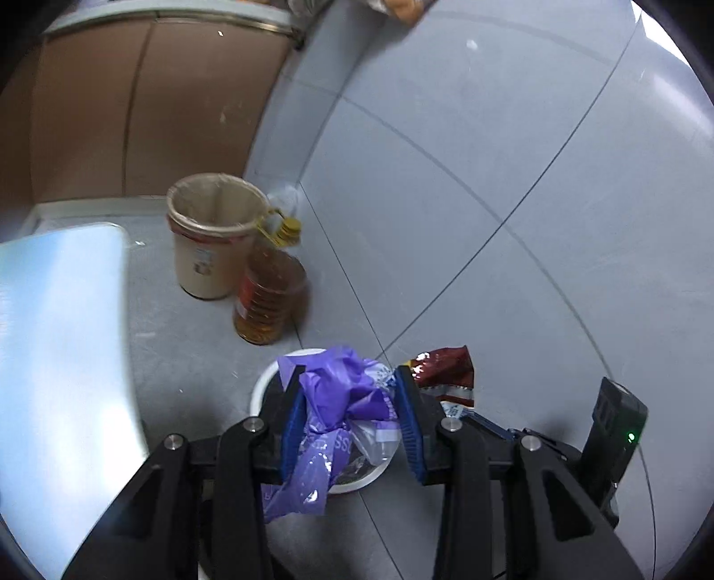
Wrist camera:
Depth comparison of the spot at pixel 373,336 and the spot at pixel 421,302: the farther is the spot at pixel 373,336.
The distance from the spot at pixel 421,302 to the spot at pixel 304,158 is 59 cm.
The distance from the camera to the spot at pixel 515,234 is 28 cm.
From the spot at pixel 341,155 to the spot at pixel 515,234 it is 47 cm.
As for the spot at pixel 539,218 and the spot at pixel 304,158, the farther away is the spot at pixel 304,158.
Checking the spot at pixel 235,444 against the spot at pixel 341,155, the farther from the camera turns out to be the spot at pixel 341,155.
